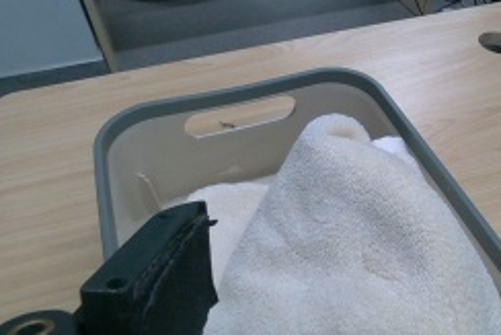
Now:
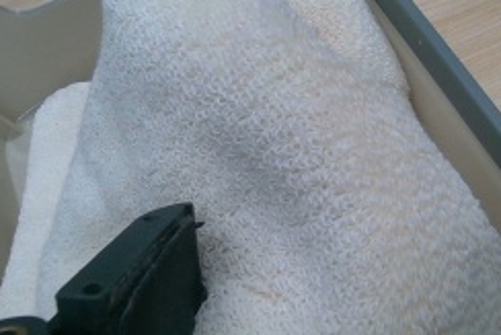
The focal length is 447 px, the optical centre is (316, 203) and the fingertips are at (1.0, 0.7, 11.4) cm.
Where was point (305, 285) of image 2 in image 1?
[408, 274]
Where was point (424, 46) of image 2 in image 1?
[448, 187]
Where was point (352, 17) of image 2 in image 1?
[415, 168]
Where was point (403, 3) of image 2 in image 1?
[438, 166]
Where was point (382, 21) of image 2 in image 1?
[425, 173]
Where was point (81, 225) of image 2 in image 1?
[264, 251]
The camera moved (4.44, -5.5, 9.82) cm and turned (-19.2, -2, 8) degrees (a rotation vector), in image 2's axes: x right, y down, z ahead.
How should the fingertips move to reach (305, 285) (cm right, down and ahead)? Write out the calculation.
Same point in image 1: (408, 274)
Lens distortion: small
Without the rotation = (408, 274) rotated by (19.2, 2, -8) degrees = (424, 108)
Shift in y = 108 - 285 = -177 px
Pixels from centre = 108 - 203 = -95 px
Depth = (focal length * move down - pixels from centre * move ahead) / shift = (447 * (-5.5) - (-95) * 9.82) / (-177) = (-2458.5 - (-932.9)) / (-177) = -1525.6 / (-177) = 8.6 cm
Right of the camera = (x - centre x) * depth / focal length = (305 - 316) * 8.6 / 447 = -0.2 cm
Down from the camera = (y - centre y) * depth / focal length = (285 - 203) * 8.6 / 447 = 1.6 cm
From the fingertips = (right, down, depth) - fingertips = (-0.2, 1.6, 8.6) - (1.0, 0.7, 11.4) = (-1.2, 0.9, -2.8) cm
Is that point where the fingertips would close? maybe
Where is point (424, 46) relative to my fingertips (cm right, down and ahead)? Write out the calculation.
Same point in image 1: (448, 187)
Lens distortion: small
Without the rotation = (448, 187) rotated by (19.2, 2, -8) degrees = (462, 7)
Shift in y = 7 - 46 = -39 px
Pixels from centre = 7 - 203 = -196 px
Depth = (focal length * move down - pixels from centre * move ahead) / shift = (447 * (-5.5) - (-196) * 9.82) / (-39) = (-2458.5 - (-1924.72)) / (-39) = -533.78 / (-39) = 13.7 cm
Right of the camera = (x - centre x) * depth / focal length = (424 - 316) * 13.7 / 447 = 3.3 cm
Down from the camera = (y - centre y) * depth / focal length = (46 - 203) * 13.7 / 447 = -4.8 cm
From the fingertips = (right, down, depth) - fingertips = (3.3, -4.8, 13.7) - (1.0, 0.7, 11.4) = (2.3, -5.5, 2.3) cm
Is that point where the fingertips would close? no
